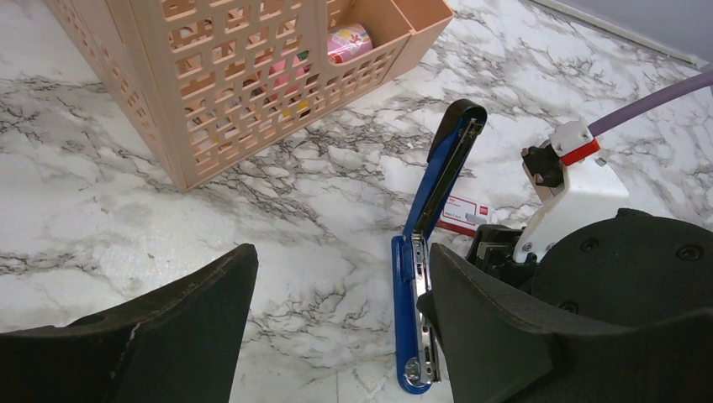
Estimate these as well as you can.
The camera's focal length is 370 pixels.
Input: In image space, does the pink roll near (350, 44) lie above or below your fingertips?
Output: above
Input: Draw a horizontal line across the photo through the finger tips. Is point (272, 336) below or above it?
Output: below
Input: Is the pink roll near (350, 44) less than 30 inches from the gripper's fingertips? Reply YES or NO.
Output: YES
